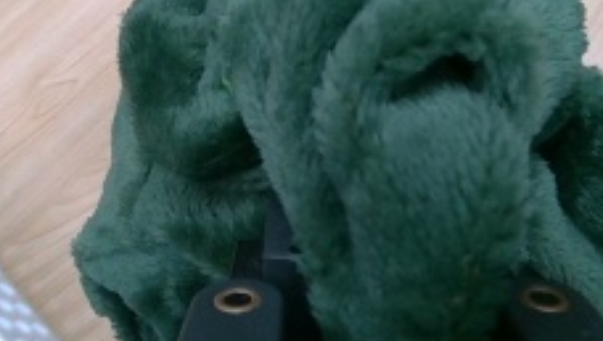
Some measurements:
Say which is more distant from the camera: the spot at pixel (25, 151) or the spot at pixel (191, 96).
1) the spot at pixel (191, 96) 2) the spot at pixel (25, 151)
2)
Which one is less deep in the scene, the spot at pixel (75, 196) or the spot at pixel (456, 326)?
1) the spot at pixel (75, 196) 2) the spot at pixel (456, 326)
2)
distance the spot at pixel (432, 339) and the spot at pixel (75, 196)
1) 274 millimetres 2) 136 millimetres
1)
